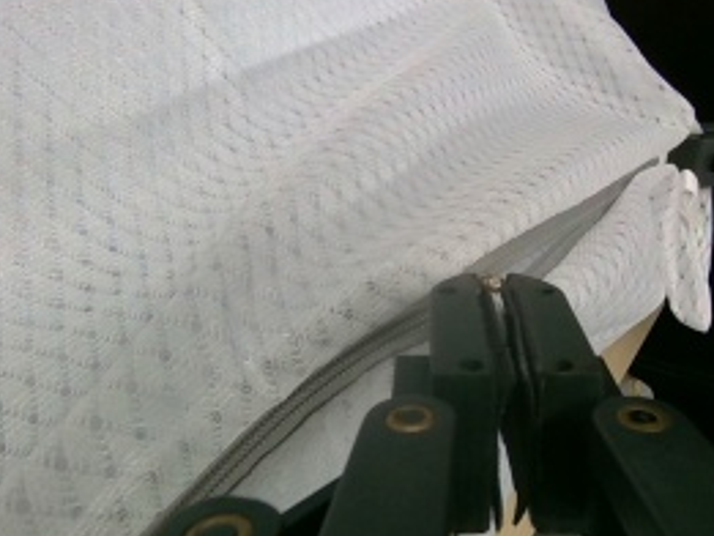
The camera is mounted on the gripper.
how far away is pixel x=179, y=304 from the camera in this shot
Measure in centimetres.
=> 12.6 cm
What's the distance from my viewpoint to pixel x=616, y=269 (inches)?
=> 6.7 in
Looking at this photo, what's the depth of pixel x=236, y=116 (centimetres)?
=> 17.6 cm
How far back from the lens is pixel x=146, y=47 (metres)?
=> 0.170 m
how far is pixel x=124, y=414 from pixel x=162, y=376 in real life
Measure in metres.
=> 0.009 m
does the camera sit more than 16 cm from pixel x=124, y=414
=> no
